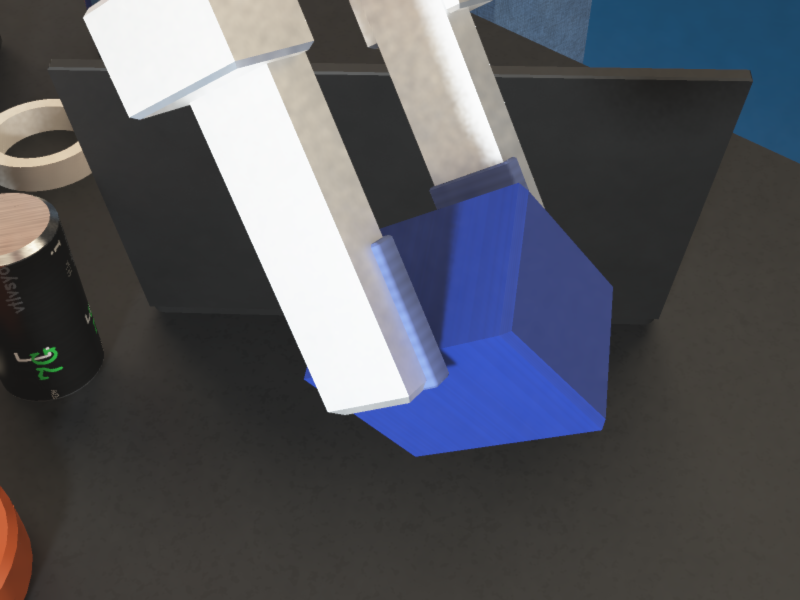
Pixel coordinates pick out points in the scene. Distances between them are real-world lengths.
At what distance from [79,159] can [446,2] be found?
24.22 inches

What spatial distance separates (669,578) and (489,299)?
388 mm

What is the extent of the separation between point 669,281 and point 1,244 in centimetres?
40.1

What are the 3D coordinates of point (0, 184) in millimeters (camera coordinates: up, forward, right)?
(94, 755, -325)

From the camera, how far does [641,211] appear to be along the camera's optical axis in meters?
0.537

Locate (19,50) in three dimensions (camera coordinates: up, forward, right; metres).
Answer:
(0.245, 0.913, -0.374)

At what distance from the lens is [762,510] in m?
0.531

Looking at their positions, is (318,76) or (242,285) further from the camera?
(242,285)

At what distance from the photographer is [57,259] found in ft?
1.756

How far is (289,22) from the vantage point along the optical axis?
15.1 centimetres

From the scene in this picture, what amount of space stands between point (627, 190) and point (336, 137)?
390 millimetres

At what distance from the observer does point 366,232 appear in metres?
0.161

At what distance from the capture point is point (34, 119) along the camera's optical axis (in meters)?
0.801

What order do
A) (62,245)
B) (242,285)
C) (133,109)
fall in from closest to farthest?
(133,109) → (62,245) → (242,285)

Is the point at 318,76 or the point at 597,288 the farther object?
the point at 318,76

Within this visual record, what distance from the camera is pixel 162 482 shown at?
0.548 m

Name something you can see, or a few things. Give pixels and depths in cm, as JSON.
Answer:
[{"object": "can", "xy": [42, 306], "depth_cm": 53.9}, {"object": "block", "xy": [502, 327], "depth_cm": 16.2}]

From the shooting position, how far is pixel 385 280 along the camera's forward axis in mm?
162
